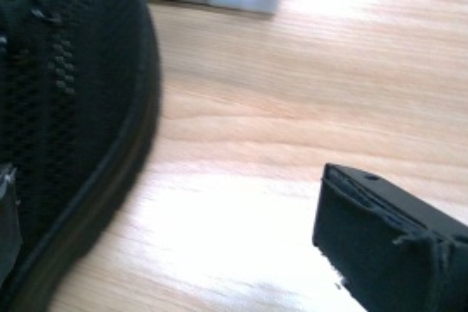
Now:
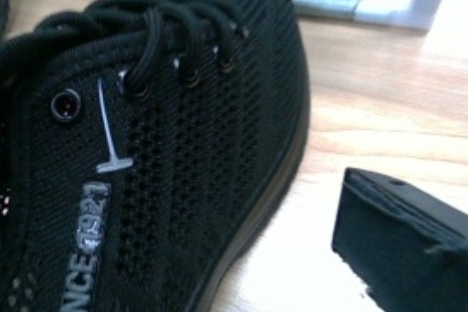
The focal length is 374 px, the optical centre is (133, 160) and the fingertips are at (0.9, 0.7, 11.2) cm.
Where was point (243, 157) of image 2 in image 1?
[53, 155]
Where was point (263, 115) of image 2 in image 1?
[83, 108]
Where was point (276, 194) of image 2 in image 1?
[116, 189]
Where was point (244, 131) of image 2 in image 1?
[53, 127]
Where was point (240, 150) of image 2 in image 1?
[48, 147]
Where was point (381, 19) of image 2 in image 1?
[232, 3]
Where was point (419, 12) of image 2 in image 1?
out of view
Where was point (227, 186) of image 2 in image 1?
[30, 188]
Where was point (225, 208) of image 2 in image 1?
[30, 212]
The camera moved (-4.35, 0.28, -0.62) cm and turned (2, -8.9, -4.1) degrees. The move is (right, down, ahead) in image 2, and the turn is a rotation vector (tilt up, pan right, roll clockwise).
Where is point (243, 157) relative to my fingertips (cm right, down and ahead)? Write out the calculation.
Match in image 1: (53, 155)
Lens distortion: small
Corrected for the turn = (53, 155) rotated by (-2, 8.9, 4.1) degrees = (112, 165)
Shift in x = 112 - 243 = -131 px
Pixels from centre = 112 - 133 = -21 px
Depth = (focal length * move right - pixels from centre * move ahead) / shift = (374 * (-4.35) - (-21) * (-0.62)) / (-131) = (-1626.9 - 13.02) / (-131) = -1639.92 / (-131) = 12.5 cm
Right of the camera = (x - centre x) * depth / focal length = (243 - 133) * 12.5 / 374 = 3.7 cm
Down from the camera = (y - centre y) * depth / focal length = (157 - 160) * 12.5 / 374 = -0.1 cm
Offset = (right, down, depth) - fingertips = (3.7, -0.1, 12.5) - (0.9, 0.7, 11.2) = (2.8, -0.8, 1.3) cm
Between the fingers? maybe
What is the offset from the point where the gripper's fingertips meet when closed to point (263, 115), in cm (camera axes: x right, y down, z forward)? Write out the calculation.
Match in image 1: (83, 108)
Lens distortion: small
Corrected for the turn = (83, 108) rotated by (-2, 8.9, 4.1) degrees = (145, 120)
Shift in x = 145 - 263 = -118 px
Pixels from centre = 145 - 133 = 12 px
Depth = (focal length * move right - pixels from centre * move ahead) / shift = (374 * (-4.35) - 12 * (-0.62)) / (-118) = (-1626.9 - (-7.44)) / (-118) = -1619.46 / (-118) = 13.7 cm
Right of the camera = (x - centre x) * depth / focal length = (263 - 133) * 13.7 / 374 = 4.8 cm
Down from the camera = (y - centre y) * depth / focal length = (115 - 160) * 13.7 / 374 = -1.6 cm
Offset = (right, down, depth) - fingertips = (4.8, -1.6, 13.7) - (0.9, 0.7, 11.2) = (3.9, -2.3, 2.5) cm
Between the fingers? no
